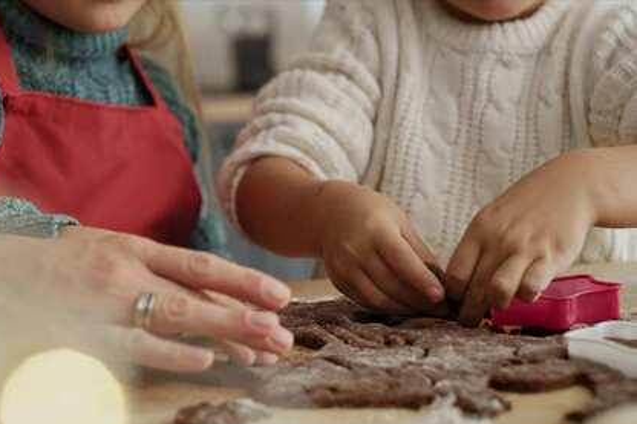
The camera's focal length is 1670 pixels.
[request] Depth estimate for the cookie cutter located at (565, 305), please.
(A) 49.0 centimeters
(B) 98.4 centimeters
[reply] (B) 98.4 centimeters
[request] Work out how far the cookie cutter located at (565, 305) is from the red apron located at (91, 155).
(A) 31.9 centimeters
(B) 46.1 centimeters
[reply] (B) 46.1 centimeters
[request] Length of the cookie cutter located at (565, 305) (longest side)?
(A) 15.3 centimeters
(B) 30.4 centimeters
(C) 7.7 centimeters
(D) 60.3 centimeters
[reply] (C) 7.7 centimeters
